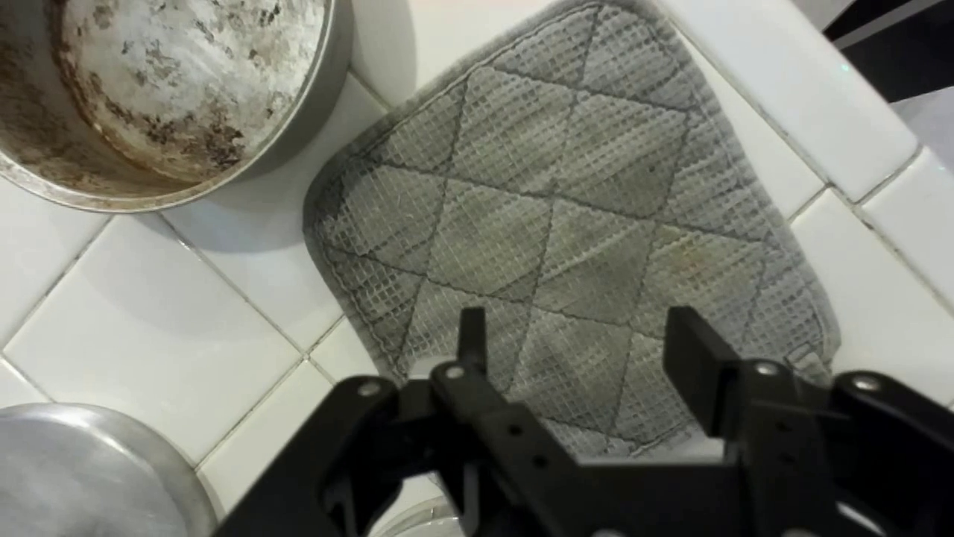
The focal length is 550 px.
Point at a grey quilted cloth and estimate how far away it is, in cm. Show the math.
Pixel: (548, 198)
Edges: (453, 69), (664, 446)
Size in pixels = √((664 - 453)² + (446 - 69)²) = 432 px
True size ≈ 19.7 cm
Depth = focal length × true size / size in pixels = 550 × 19.7 / 432 = 25.1 cm
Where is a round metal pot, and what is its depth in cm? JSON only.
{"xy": [170, 94], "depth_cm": 25.1}
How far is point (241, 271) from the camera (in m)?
0.263
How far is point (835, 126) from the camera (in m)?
0.233
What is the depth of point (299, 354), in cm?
26.6
